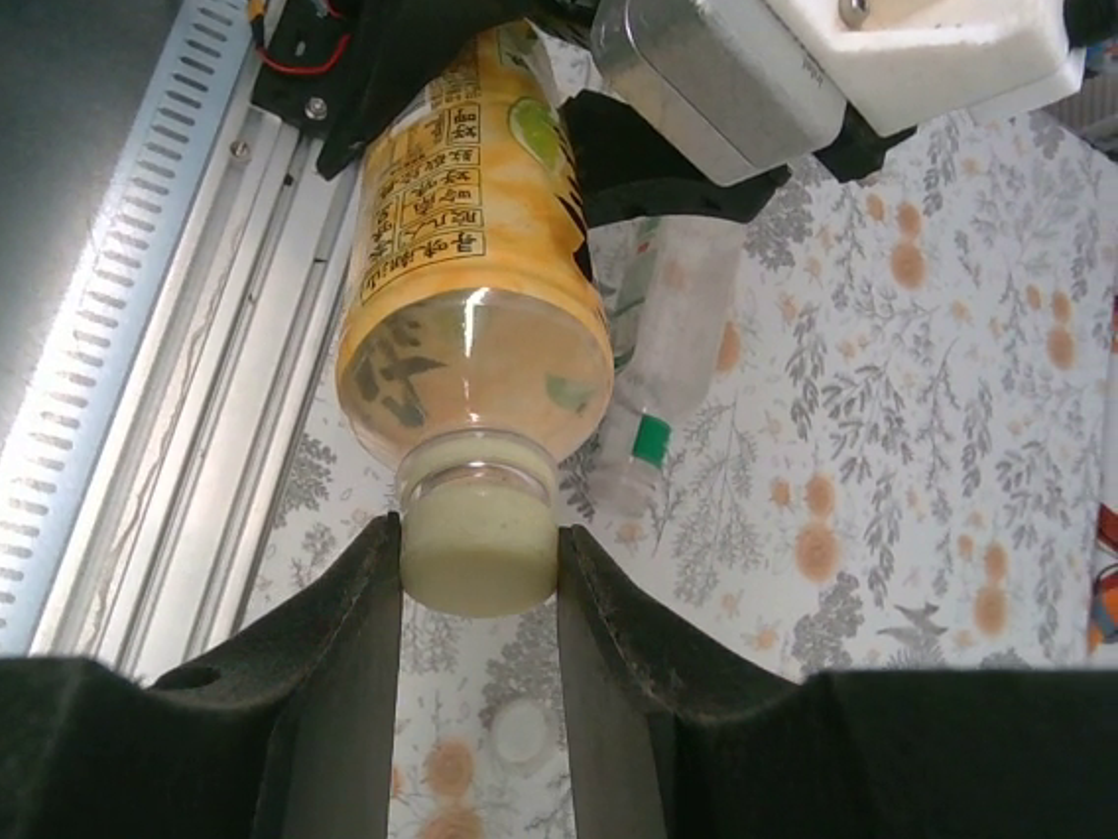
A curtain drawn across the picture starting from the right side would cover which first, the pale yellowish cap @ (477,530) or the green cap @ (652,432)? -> the green cap
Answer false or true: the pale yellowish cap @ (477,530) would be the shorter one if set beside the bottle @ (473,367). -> true
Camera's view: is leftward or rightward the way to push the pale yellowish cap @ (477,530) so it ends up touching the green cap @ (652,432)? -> rightward
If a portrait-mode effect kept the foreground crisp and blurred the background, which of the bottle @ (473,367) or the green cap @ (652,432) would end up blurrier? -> the green cap
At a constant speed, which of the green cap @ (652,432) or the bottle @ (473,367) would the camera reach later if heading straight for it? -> the green cap
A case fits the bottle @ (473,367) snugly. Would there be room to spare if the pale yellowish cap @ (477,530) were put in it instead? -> yes
